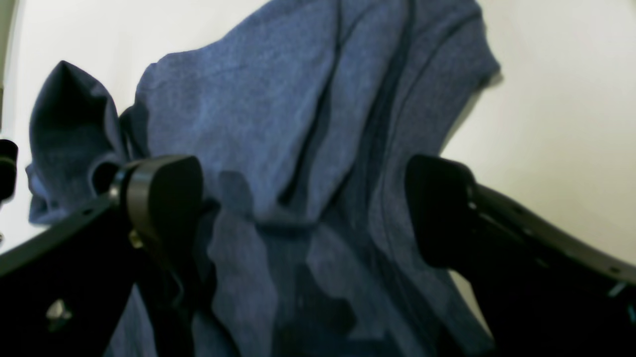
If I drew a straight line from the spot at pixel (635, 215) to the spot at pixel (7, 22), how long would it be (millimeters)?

602 mm.

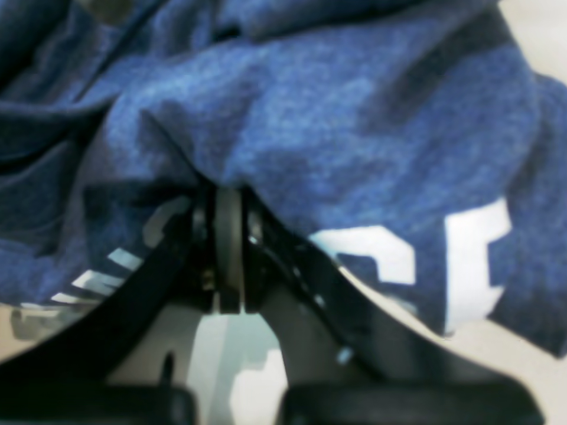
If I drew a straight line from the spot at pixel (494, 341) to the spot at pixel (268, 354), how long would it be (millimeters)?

103 mm.

